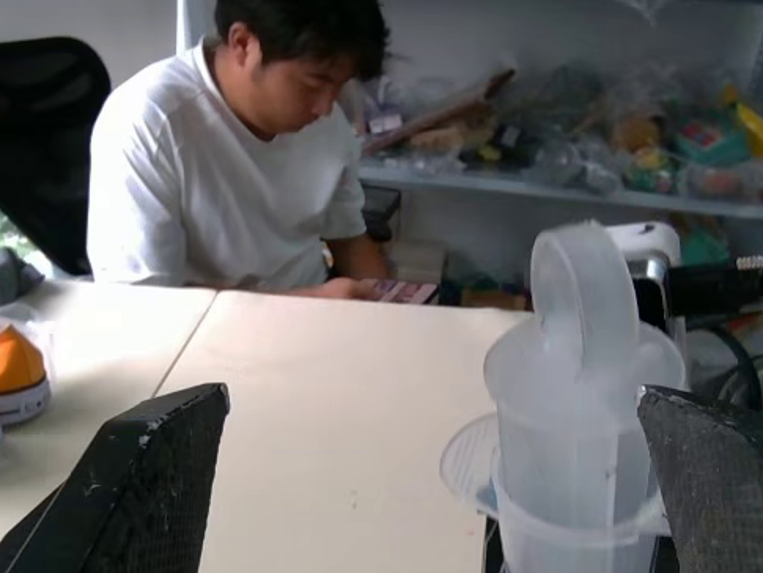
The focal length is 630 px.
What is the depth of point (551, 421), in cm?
13.3
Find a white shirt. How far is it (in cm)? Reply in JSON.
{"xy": [224, 156], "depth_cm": 89.7}
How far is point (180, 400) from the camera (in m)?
0.091
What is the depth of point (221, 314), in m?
0.698
